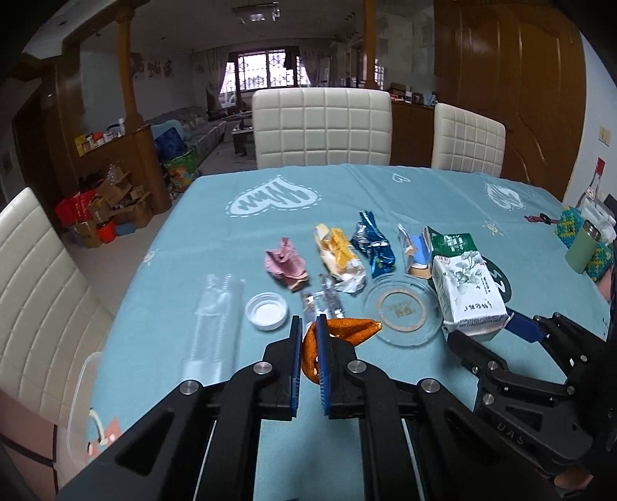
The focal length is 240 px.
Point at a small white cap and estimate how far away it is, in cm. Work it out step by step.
Location: (266, 310)
Edges: (252, 323), (283, 298)
Apparent span = √((283 − 252)² + (323 − 298)²) = 40 px
Actual span ≈ 3.9 cm
Depth = focal length × actual span / apparent span = 240 × 3.9 / 40 = 23.4 cm
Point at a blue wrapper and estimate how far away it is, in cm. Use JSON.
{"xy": [369, 241], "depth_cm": 28.1}
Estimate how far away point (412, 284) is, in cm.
25.6
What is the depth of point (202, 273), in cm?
27.4
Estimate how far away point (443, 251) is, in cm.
18.7
